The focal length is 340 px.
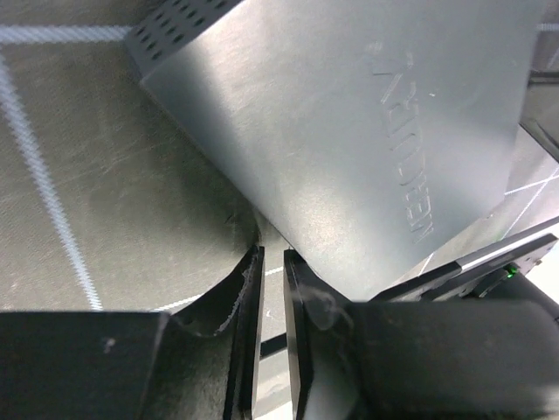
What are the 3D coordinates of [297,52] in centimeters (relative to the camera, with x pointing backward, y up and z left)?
(-7.1, 3.3, -0.4)

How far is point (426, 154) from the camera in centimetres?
11.5

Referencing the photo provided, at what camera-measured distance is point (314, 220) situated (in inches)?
4.28

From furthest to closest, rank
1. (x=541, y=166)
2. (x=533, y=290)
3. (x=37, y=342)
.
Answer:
(x=533, y=290) > (x=541, y=166) > (x=37, y=342)

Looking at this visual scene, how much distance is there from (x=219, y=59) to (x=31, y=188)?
63 millimetres

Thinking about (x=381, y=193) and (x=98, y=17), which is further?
(x=381, y=193)

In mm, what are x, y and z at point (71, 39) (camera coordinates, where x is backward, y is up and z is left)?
(-72, 37, 45)

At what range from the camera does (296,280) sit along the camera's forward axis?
103 millimetres

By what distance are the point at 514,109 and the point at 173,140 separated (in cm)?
11.9

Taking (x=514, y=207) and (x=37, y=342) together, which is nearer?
(x=37, y=342)

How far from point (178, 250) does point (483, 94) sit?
0.117m

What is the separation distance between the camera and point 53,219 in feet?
0.318

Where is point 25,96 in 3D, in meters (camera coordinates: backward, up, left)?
(-0.075, 0.025, 0.056)

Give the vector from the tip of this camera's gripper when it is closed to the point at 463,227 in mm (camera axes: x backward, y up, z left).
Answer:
(-17, 10, -92)

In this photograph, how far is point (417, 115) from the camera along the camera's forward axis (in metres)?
0.099

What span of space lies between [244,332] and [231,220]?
0.059 metres

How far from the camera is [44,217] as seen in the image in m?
0.095

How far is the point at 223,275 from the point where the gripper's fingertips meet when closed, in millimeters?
24

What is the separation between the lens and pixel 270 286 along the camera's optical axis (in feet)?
0.578

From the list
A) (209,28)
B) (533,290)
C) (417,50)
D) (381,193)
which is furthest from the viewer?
(533,290)

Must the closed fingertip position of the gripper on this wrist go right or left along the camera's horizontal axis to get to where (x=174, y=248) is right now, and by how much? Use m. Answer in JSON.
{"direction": "left", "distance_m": 0.036}

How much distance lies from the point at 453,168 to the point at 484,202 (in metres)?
0.046

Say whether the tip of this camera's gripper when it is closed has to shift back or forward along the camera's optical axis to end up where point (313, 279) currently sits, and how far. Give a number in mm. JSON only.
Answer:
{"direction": "back", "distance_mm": 46}

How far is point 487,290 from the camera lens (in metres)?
0.325

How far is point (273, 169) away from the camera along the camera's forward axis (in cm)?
8.8

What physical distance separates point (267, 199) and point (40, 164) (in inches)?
2.30
